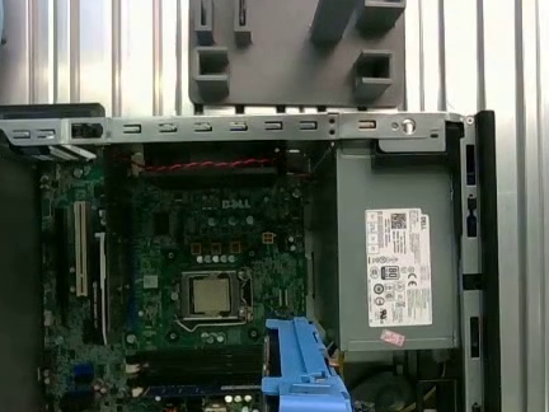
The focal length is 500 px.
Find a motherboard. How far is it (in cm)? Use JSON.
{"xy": [169, 263], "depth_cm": 46.7}
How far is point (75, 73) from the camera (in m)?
0.480
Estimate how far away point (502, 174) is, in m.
0.495
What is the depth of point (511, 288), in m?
0.496
